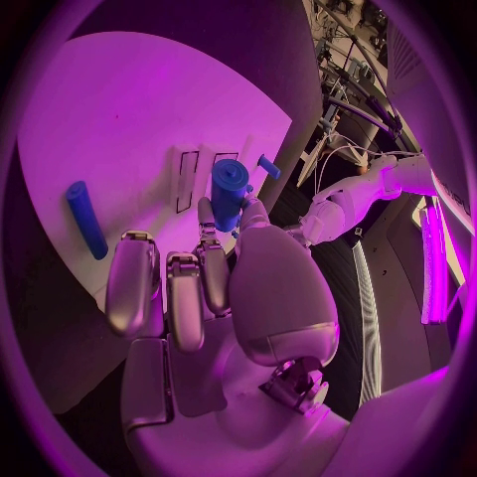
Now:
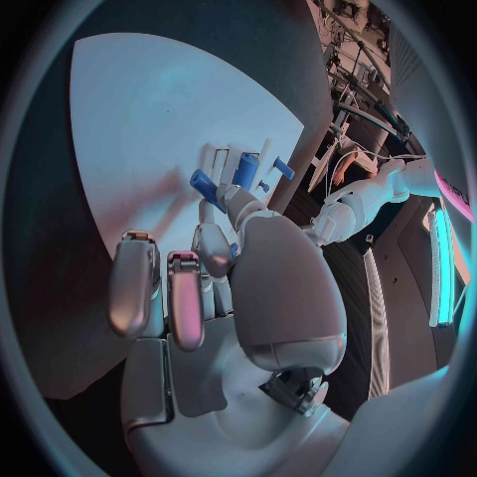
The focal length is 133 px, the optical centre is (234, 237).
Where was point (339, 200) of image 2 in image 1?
[328, 198]
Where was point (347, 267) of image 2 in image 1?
[336, 261]
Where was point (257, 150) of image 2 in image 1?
[236, 149]
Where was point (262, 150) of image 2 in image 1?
[243, 148]
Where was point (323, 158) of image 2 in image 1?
[312, 153]
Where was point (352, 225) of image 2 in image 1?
[341, 224]
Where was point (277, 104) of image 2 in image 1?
[261, 96]
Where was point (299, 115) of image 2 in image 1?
[287, 109]
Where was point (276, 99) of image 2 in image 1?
[259, 91]
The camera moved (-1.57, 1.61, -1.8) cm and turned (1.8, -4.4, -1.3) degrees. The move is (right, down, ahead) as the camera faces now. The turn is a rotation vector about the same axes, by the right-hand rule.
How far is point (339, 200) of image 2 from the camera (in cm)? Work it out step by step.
Same point in image 1: (328, 198)
Lens distortion: too large to triangulate
Depth by eye ≈ 31.4 cm
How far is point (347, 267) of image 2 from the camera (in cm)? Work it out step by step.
Same point in image 1: (336, 261)
Lens distortion: too large to triangulate
Depth by eye ≈ 154.4 cm
